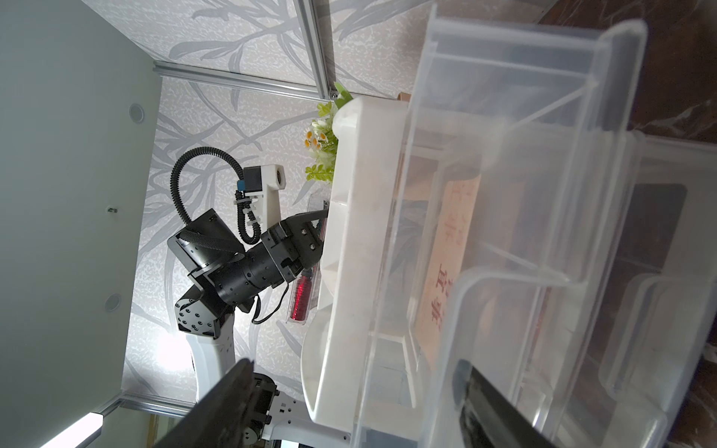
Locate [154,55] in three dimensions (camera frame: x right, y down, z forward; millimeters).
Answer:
(-592, -481, 761)

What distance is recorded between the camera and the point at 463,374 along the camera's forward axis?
87mm

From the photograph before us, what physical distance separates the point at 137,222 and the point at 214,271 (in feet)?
2.385

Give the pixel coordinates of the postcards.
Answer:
(450,248)

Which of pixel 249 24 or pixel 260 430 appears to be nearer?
pixel 260 430

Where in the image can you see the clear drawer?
(523, 187)

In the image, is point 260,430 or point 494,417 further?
point 260,430

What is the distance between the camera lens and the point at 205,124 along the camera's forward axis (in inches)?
32.57

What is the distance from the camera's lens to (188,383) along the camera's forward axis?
853 millimetres

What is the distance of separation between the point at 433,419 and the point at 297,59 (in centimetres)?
76.4

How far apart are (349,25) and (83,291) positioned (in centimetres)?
98.2

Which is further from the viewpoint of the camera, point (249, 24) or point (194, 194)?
point (194, 194)

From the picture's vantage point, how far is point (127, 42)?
73.3 cm

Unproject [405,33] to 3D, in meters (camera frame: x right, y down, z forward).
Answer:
(0.114, -0.368, 0.517)

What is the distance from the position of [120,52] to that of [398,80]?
798mm

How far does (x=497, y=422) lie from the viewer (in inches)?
2.62

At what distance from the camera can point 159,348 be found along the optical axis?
2.792 feet

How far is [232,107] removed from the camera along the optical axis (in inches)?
32.35

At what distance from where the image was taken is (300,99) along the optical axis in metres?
0.814
